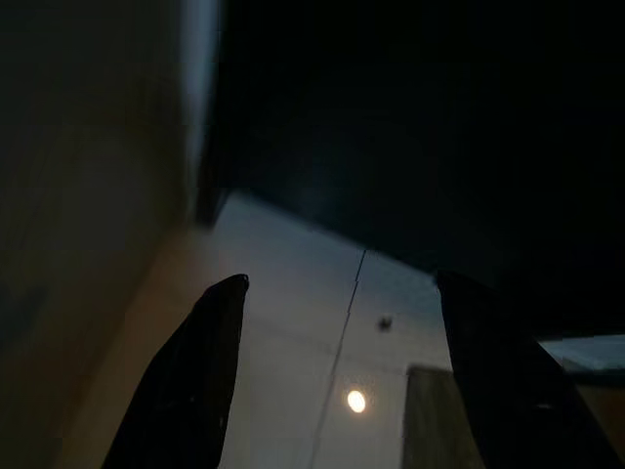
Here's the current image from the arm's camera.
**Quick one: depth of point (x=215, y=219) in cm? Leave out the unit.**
88

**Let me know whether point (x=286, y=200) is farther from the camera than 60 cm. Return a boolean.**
true

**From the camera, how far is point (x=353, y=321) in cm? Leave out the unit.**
89

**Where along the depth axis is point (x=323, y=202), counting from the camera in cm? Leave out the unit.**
82

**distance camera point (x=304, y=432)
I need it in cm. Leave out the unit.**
75

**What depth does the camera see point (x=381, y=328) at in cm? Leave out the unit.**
91

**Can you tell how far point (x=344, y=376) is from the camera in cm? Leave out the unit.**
83

